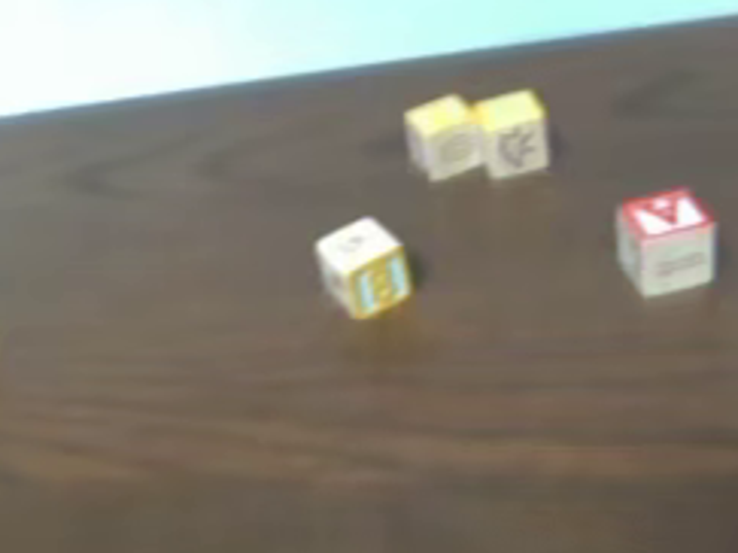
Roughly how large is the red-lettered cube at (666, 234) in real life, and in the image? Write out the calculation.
Real span ≈ 3.8 cm
Edges: (658, 196), (678, 288)
Span in the image = √((678 - 658)² + (288 - 196)²) = 94 px
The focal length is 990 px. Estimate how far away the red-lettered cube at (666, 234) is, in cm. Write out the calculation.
Distance from the camera = focal length × real span / span in the image = 990 × 3.8 / 94 = 40.0 cm
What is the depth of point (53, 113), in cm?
71.7
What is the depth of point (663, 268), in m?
0.399
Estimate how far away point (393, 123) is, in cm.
57.3
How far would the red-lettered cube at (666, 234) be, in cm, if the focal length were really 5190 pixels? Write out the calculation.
Distance from the camera = focal length × real span / span in the image = 5190 × 3.8 / 94 = 209.8 cm
